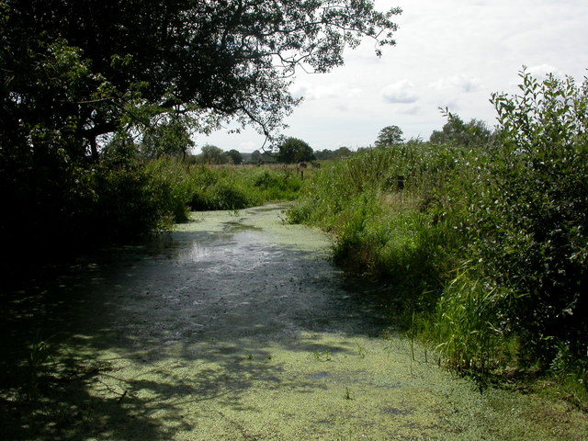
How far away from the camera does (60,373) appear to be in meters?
3.06

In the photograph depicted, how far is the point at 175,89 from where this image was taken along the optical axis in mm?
7152

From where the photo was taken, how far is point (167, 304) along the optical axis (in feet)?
15.2

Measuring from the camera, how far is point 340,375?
10.3 ft

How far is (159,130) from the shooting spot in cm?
553

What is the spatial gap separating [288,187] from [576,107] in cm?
1568

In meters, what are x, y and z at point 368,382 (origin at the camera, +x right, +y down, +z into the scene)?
(0.45, 0.99, 3.03)

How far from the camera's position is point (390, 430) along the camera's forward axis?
8.05 feet

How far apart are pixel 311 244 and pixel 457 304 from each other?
458 cm

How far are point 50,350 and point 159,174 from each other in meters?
6.89

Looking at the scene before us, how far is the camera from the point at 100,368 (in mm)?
3168

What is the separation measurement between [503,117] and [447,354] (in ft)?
5.14

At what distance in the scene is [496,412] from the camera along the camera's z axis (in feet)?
8.62

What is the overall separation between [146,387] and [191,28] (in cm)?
575

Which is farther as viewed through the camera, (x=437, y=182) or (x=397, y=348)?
(x=437, y=182)

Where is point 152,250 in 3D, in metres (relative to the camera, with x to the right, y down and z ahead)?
(-2.11, 0.45, 7.47)

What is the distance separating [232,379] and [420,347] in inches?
55.6

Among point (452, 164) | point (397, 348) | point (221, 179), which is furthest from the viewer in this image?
point (221, 179)

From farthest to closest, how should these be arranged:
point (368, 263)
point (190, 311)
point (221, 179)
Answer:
point (221, 179), point (368, 263), point (190, 311)

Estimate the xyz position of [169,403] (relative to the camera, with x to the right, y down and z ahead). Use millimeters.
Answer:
(-682, 1005, 2732)

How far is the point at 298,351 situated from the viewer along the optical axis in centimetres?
354

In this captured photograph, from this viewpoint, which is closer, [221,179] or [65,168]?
[65,168]

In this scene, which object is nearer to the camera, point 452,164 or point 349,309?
point 349,309
